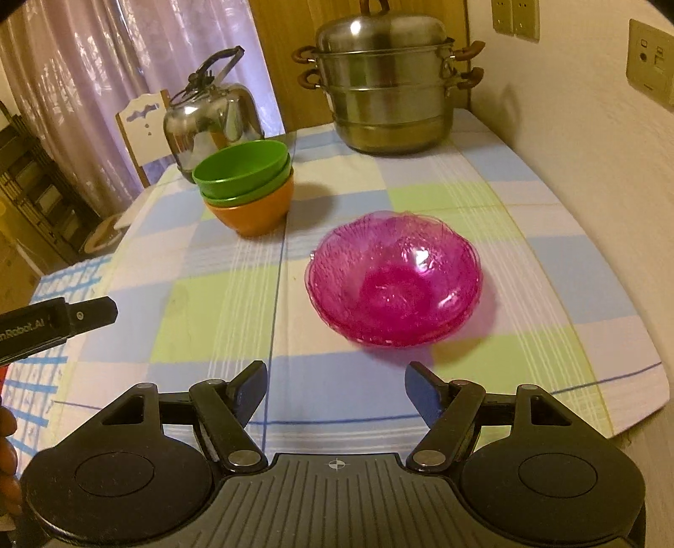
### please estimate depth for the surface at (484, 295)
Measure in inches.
13.1 inches.

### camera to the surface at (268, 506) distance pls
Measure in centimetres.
4.4 centimetres.

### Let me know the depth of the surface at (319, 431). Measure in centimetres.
27.3 centimetres.

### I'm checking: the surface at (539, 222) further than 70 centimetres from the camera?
Nope.

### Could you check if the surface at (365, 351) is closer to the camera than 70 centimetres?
Yep.

